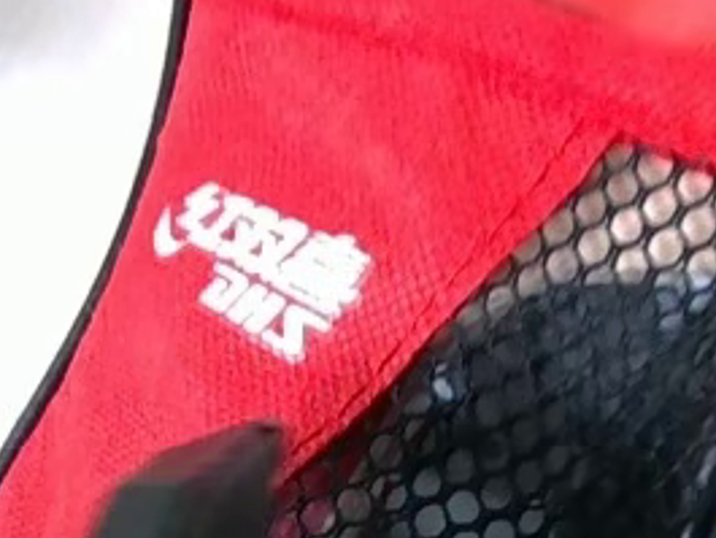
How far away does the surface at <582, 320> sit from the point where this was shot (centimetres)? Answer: That's 10.1 centimetres.
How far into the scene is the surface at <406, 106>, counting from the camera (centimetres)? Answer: Roughly 12.5 centimetres.
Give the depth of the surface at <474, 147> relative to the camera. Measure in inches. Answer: Approximately 4.6 inches.
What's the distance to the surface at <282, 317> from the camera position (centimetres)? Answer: Looks like 12.5 centimetres.
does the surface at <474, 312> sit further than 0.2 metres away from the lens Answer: no
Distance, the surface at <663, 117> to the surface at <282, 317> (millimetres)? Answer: roughly 49 millimetres
